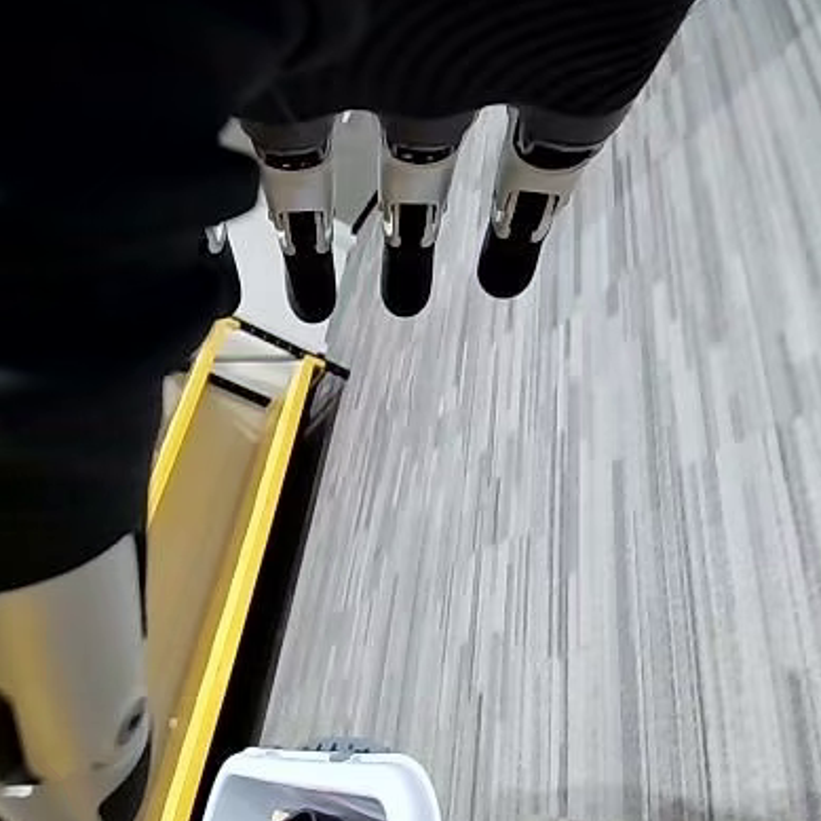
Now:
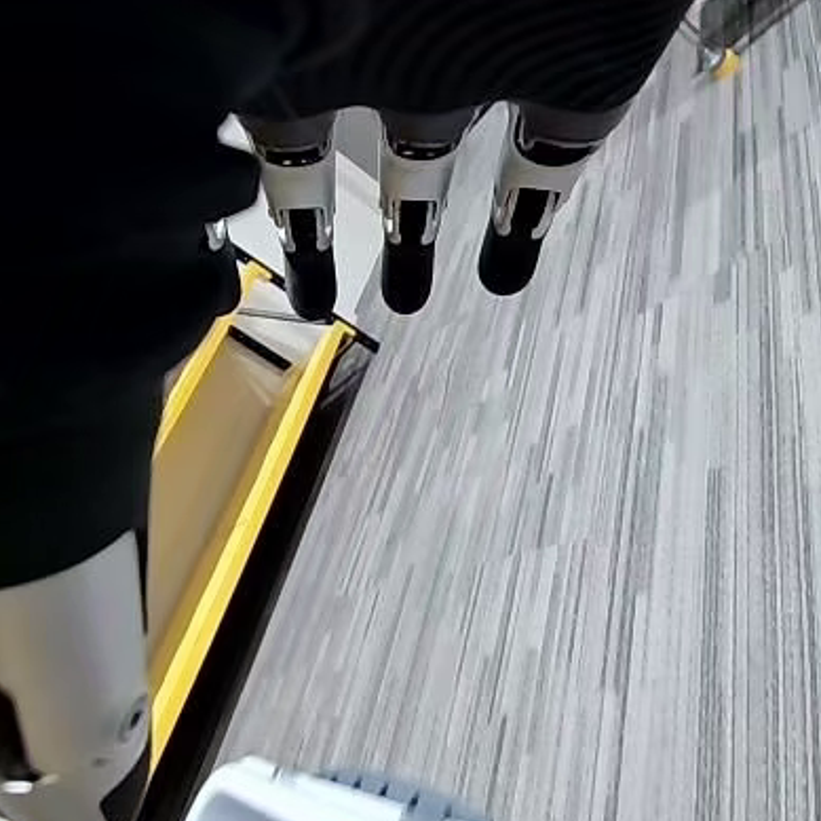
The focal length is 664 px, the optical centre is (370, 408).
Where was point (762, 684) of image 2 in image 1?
[660, 633]
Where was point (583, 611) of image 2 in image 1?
[532, 593]
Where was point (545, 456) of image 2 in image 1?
[493, 462]
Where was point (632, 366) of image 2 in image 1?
[551, 376]
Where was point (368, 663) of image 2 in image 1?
[370, 667]
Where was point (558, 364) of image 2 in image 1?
[496, 378]
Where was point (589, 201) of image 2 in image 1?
hidden
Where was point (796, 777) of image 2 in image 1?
[687, 704]
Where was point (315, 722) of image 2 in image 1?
[332, 726]
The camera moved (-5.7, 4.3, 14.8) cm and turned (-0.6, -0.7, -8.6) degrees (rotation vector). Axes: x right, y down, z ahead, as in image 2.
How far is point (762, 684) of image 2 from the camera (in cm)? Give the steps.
Same point in image 1: (660, 633)
Lens distortion: small
Without the rotation = (660, 633) rotated by (0.6, 0.7, 8.6) degrees = (632, 668)
Shift in x = 632 - 762 = -130 px
Pixels from centre = 632 - 370 = 262 px
Depth = (focal length · move right - pixels from centre · move ahead) / shift = (664 · (-5.7) - 262 · 14.8) / (-130) = (-3784.8 - 3877.6) / (-130) = -7662.4 / (-130) = 58.9 cm
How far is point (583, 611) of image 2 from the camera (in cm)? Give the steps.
Same point in image 1: (532, 593)
Lens distortion: small
Without the rotation = (532, 593) rotated by (0.6, 0.7, 8.6) degrees = (511, 609)
Shift in x = 511 - 583 = -72 px
Pixels from centre = 511 - 370 = 141 px
Depth = (focal length · move right - pixels from centre · move ahead) / shift = (664 · (-5.7) - 141 · 14.8) / (-72) = (-3784.8 - 2086.8) / (-72) = -5871.6 / (-72) = 81.6 cm
